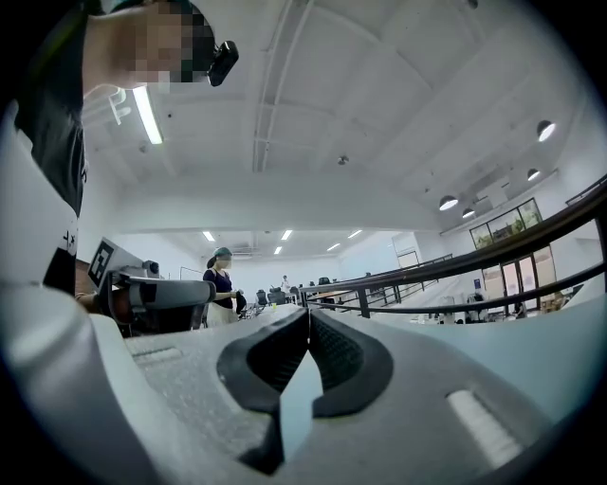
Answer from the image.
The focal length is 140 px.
farther of the point at 295,211 and the point at 380,269 = point at 380,269
farther of the point at 432,287 and the point at 281,132 = point at 432,287
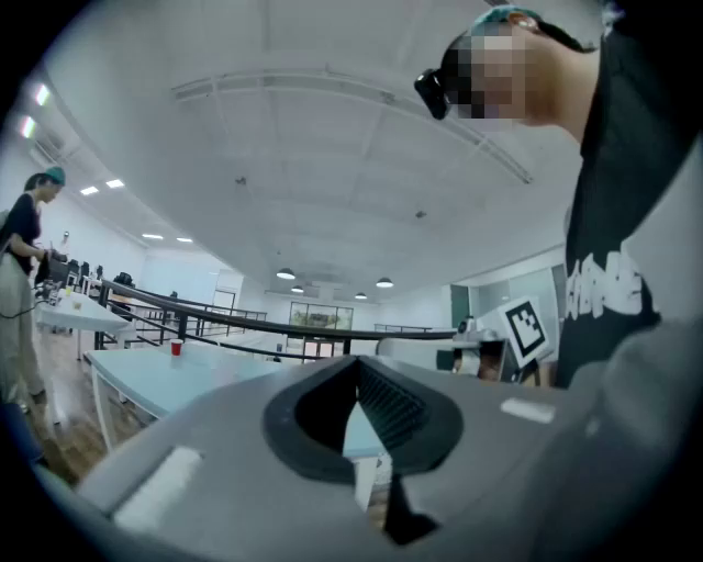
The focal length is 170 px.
farther of the point at 430,259 and the point at 334,216 = point at 430,259
farther of the point at 319,143 and the point at 383,128 = point at 319,143
